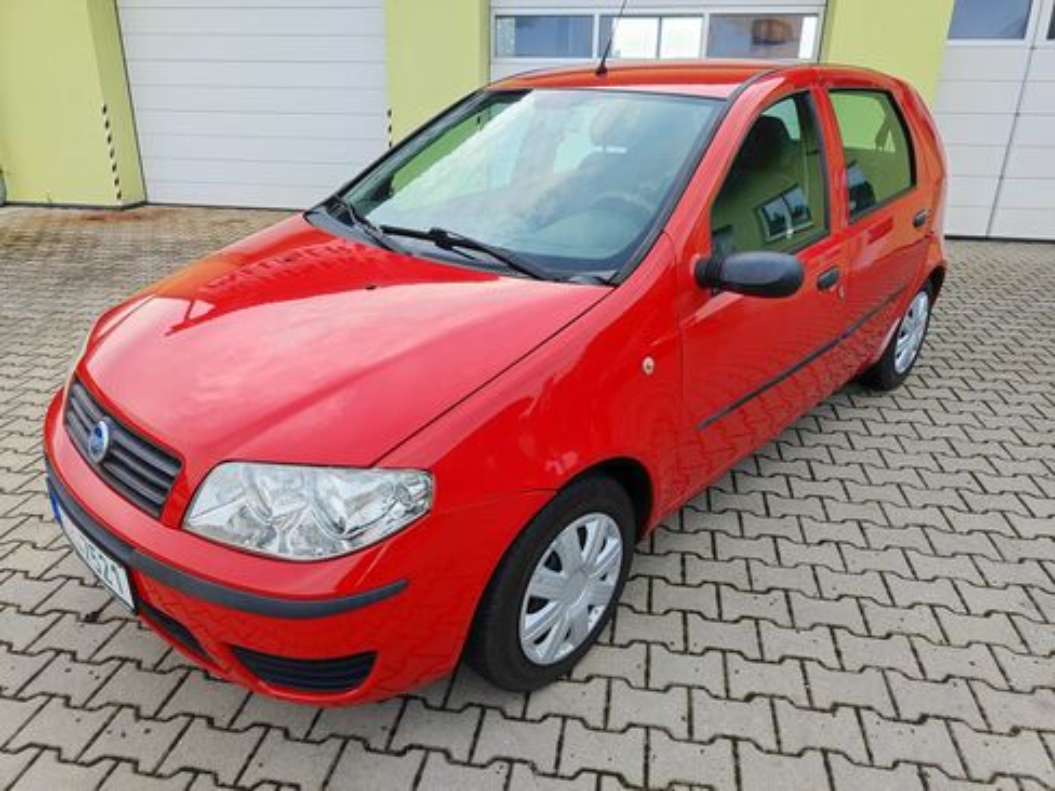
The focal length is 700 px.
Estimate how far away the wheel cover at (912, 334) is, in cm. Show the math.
Opposite edges: (924, 289), (900, 376)
Real size ≈ 43.1 cm
Apparent size = √((924 - 900)² + (376 - 289)²) = 90 px
Depth = focal length · real size / apparent size = 700 · 43.1 / 90 = 335.2 cm
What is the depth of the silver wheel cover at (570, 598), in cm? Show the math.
Opposite edges: (610, 517), (531, 663)
Real size ≈ 41.0 cm
Apparent size = √((610 - 531)² + (663 - 517)²) = 166 px
Depth = focal length · real size / apparent size = 700 · 41.0 / 166 = 172.9 cm
